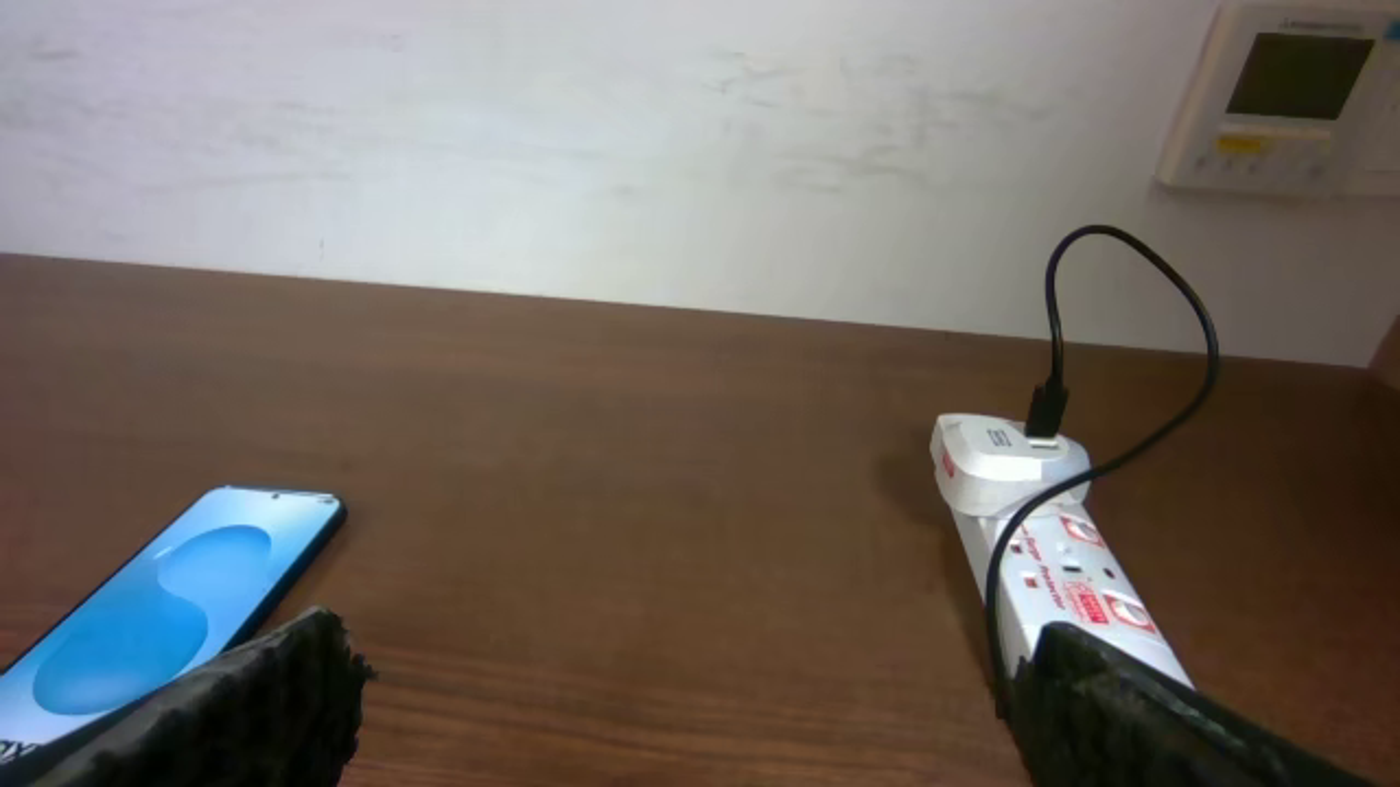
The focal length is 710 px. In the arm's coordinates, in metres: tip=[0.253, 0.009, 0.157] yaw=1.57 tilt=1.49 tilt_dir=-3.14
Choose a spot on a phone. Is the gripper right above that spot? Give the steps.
Phone: pixel (191, 593)
Going straight down, the gripper lands: below the picture
Gap right in the picture ≈ -0.210 m
Gap up in the picture ≈ 0.154 m
Picture right, in the arm's axes = (cos(yaw), sin(yaw)) = (cos(1.57), sin(1.57)) = (0.001, 1.000)
Picture up, in the arm's axes = (-sin(yaw), cos(yaw)) = (-1.000, 0.001)
Move = gap right × picture right + gap up × picture up = -0.210 × (0.001, 1.000) + 0.154 × (-1.000, 0.001) = (-0.154, -0.210) m
Target = tip + move = (0.253, 0.009) + (-0.154, -0.210) = (0.099, -0.201) m
Length of the move = √((-0.154)² + (-0.210)²) = 0.260 m
Lined up (within 0.02 m)? 0.260 ≥ 0.02, so no
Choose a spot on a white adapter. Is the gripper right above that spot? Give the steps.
White adapter: pixel (1066, 582)
Going straight down, the gripper lands: below the picture
Gap right in the picture ≈ 0.173 m
Gap up in the picture ≈ 0.171 m
Picture right, in the arm's axes = (cos(yaw), sin(yaw)) = (cos(1.57), sin(1.57)) = (0.001, 1.000)
Picture up, in the arm's axes = (-sin(yaw), cos(yaw)) = (-1.000, 0.001)
Move = gap right × picture right + gap up × picture up = 0.173 × (0.001, 1.000) + 0.171 × (-1.000, 0.001) = (-0.171, 0.173) m
Target = tip + move = (0.253, 0.009) + (-0.171, 0.173) = (0.082, 0.182) m
Length of the move = √((-0.171)² + 0.173²) = 0.243 m
Lined up (within 0.02 m)? 0.243 ≥ 0.02, so no
